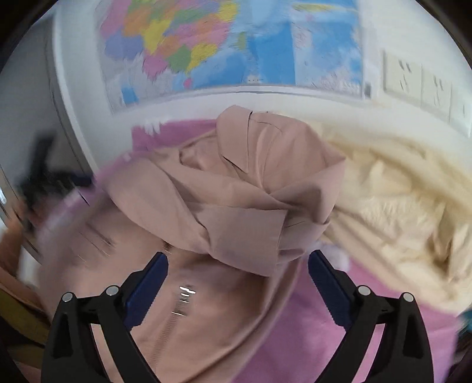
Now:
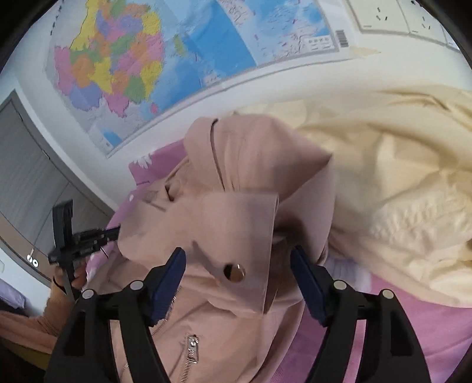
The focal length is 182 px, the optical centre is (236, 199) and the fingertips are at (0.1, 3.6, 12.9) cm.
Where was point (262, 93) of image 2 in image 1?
[289, 107]
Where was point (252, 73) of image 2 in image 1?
[289, 89]
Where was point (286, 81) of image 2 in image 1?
[312, 105]
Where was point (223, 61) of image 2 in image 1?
[270, 69]
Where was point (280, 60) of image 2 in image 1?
[316, 88]
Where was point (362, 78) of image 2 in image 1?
[370, 124]
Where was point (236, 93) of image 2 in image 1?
[269, 99]
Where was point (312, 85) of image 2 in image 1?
[330, 115]
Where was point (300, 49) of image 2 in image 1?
[334, 86]
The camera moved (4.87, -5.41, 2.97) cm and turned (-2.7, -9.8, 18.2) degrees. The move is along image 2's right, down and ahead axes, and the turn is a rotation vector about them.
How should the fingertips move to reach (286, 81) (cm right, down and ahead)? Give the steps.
Same point in image 1: (312, 105)
Lens distortion: too large to triangulate
Estimated depth ≈ 21.1 cm
Right of the camera ≈ 7.0 cm
Down from the camera ≈ -16.6 cm
Offset = (right, down, depth) - fingertips = (7.0, -16.6, 21.1) - (0.1, 3.6, 12.9) = (6.9, -20.2, 8.2) cm
Between the fingers? no
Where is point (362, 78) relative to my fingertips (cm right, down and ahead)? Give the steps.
Same point in image 1: (370, 124)
Lens distortion: large, but it mostly cancels out here
Without the rotation = (370, 124) rotated by (2.7, 9.8, -18.2) degrees = (390, 51)
Shift in x = 390 - 362 = 28 px
Pixels from centre = 390 - 236 = 154 px
Depth = (focal length · move right - pixels from centre · move ahead) / shift = (182 · 4.87 - 154 · 2.97) / 28 = (886.34 - 457.38) / 28 = 428.96 / 28 = 15.3 cm
Right of the camera ≈ 16.3 cm
Down from the camera ≈ -15.6 cm
Offset = (right, down, depth) - fingertips = (16.3, -15.6, 15.3) - (0.1, 3.6, 12.9) = (16.2, -19.2, 2.4) cm
Between the fingers? no
